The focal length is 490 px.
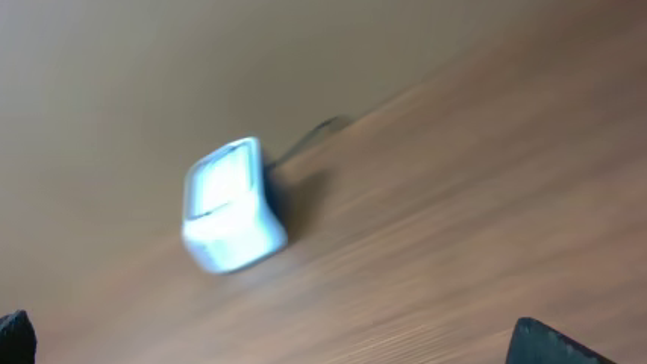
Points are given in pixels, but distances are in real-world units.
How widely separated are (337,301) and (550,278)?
16.1 cm

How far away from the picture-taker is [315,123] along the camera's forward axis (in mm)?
641

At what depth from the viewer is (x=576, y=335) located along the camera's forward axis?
269 millimetres

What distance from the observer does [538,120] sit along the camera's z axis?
1.367 feet

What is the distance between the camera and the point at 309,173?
60.7cm

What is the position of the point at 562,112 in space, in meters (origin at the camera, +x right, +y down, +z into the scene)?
(0.187, -0.055, 0.407)

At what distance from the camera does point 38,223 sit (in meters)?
0.74

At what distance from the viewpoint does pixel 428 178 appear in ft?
1.48

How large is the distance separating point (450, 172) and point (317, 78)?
0.24 m

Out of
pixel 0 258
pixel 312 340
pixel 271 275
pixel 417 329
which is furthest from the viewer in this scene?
pixel 0 258

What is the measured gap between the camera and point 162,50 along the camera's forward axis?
1.918 feet

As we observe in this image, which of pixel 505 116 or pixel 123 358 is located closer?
pixel 505 116

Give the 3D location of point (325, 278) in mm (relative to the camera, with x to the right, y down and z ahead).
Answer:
(0, 83, 434)

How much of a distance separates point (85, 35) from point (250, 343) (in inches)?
16.59

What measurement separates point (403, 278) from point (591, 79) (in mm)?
223

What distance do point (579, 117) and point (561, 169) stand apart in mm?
55

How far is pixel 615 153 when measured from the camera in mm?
342

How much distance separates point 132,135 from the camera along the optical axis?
65.0 centimetres

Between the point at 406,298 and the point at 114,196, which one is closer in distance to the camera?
the point at 406,298

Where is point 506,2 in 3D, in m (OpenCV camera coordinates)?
(0.202, -0.200, 0.559)

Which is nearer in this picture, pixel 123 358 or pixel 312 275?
pixel 312 275

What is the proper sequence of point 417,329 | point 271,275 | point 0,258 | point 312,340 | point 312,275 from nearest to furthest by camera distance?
point 417,329 → point 312,340 → point 312,275 → point 271,275 → point 0,258

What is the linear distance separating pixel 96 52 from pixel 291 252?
35.6 cm
